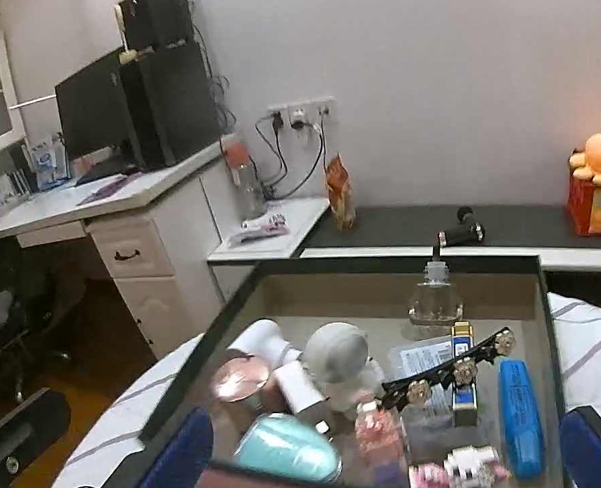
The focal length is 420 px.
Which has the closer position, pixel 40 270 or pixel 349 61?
pixel 349 61

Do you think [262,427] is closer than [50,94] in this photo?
Yes

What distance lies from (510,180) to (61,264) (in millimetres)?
2397

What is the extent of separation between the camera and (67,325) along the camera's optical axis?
2.095 meters

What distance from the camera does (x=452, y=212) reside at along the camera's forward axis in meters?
1.235

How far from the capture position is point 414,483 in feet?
0.656

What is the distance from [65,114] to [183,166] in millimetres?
841

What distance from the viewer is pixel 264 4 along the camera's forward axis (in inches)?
47.98

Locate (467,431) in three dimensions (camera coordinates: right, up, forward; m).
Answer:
(0.103, -0.118, 0.228)

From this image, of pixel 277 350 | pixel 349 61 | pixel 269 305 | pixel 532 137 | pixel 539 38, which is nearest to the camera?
pixel 277 350

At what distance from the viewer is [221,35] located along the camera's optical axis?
1.326 meters

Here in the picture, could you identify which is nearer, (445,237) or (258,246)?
(445,237)

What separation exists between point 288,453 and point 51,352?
198.9 cm

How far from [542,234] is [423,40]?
0.671 m

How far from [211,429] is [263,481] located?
13.6 centimetres

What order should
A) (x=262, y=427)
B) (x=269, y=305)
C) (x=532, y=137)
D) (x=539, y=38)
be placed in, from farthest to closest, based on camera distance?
(x=532, y=137), (x=539, y=38), (x=269, y=305), (x=262, y=427)

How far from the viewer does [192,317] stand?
124.0 centimetres

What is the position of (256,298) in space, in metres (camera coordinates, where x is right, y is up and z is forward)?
(-0.046, -0.055, 0.425)

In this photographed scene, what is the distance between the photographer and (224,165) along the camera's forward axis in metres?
1.394

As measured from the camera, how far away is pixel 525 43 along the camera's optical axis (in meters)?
0.980

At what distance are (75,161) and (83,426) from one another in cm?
122.7

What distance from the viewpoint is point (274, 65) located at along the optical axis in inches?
51.67

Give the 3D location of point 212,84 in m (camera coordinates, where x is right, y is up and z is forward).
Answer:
(-0.336, 0.579, 1.421)
